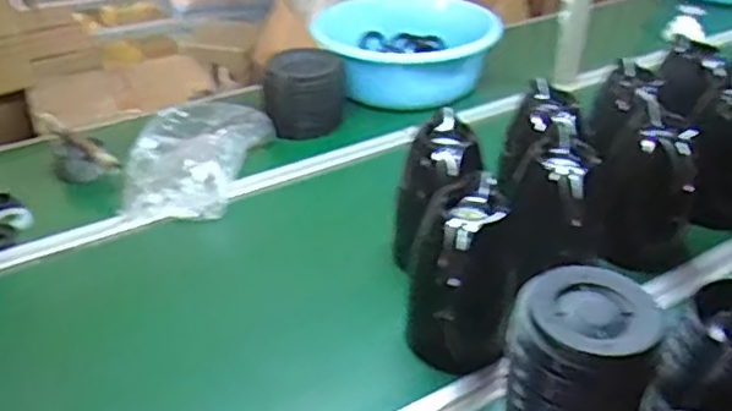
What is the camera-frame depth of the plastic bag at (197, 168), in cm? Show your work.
Edge pixels: (136, 138), (273, 137)
Physical span across the line of sight ~ 22.9 cm
Apparent span = sqrt((273 - 136)**2 + (138 - 137)**2) = 137 px
Focal length ~ 730 px
Depth = focal length * physical span / apparent span = 730 * 22.9 / 137 = 122.0 cm
